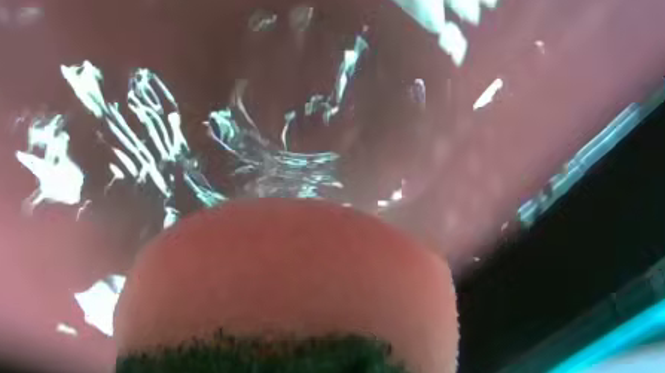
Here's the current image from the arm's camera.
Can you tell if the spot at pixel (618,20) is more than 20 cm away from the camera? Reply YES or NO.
NO
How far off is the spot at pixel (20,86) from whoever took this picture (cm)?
It's 12.3 cm away.
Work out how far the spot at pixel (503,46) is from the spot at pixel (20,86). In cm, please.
Around 12.7 cm, point to point.
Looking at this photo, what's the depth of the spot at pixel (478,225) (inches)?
6.3 in or so.
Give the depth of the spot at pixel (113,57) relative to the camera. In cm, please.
I'd say 12.1 cm.
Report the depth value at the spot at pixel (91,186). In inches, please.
Close to 5.6 in.
